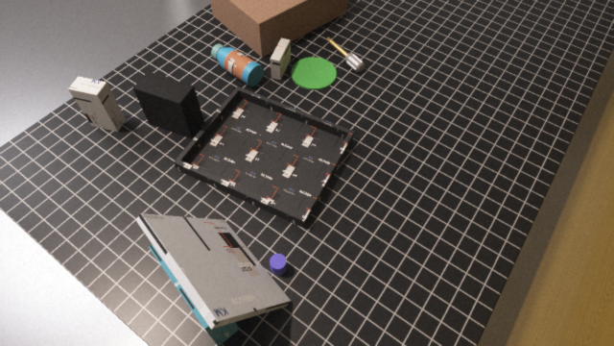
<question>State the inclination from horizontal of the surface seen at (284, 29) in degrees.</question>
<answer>approx. 90°</answer>
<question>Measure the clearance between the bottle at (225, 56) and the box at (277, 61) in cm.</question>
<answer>approx. 1.3cm</answer>
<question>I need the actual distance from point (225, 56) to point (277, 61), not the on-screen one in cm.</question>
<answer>approx. 9.9cm</answer>
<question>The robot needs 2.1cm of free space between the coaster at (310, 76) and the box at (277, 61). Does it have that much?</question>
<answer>no</answer>
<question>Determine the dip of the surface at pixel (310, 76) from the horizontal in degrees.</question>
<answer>approx. 0°</answer>
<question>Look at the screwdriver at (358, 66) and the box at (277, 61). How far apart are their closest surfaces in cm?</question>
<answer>approx. 8.7cm</answer>
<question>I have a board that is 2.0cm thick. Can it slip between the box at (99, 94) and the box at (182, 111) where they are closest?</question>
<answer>yes</answer>
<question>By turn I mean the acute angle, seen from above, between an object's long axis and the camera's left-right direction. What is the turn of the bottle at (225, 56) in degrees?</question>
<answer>approx. 40°</answer>
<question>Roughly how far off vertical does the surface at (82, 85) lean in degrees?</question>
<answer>approx. 90°</answer>
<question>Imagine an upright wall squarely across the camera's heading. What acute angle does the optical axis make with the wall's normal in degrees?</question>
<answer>approx. 56°</answer>
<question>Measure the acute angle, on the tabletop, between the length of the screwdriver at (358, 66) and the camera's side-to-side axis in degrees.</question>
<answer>approx. 54°</answer>
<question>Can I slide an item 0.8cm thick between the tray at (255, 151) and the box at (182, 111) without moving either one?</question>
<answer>yes</answer>
